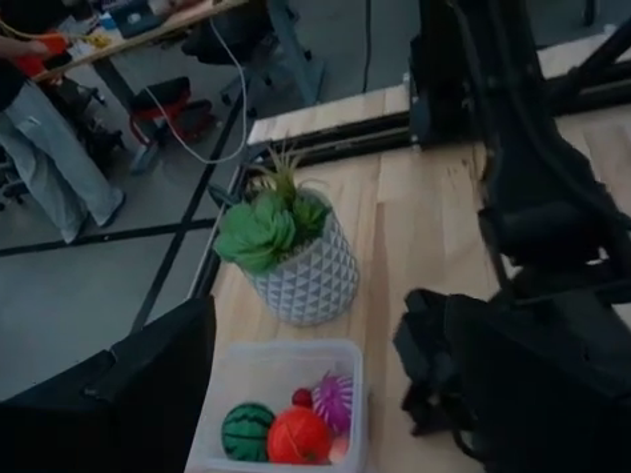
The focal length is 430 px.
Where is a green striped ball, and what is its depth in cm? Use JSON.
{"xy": [248, 420], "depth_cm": 43.2}
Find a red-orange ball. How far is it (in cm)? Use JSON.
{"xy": [298, 433], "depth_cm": 39.8}
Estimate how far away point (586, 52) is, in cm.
68.6
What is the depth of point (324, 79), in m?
2.764
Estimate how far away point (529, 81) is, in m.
0.288
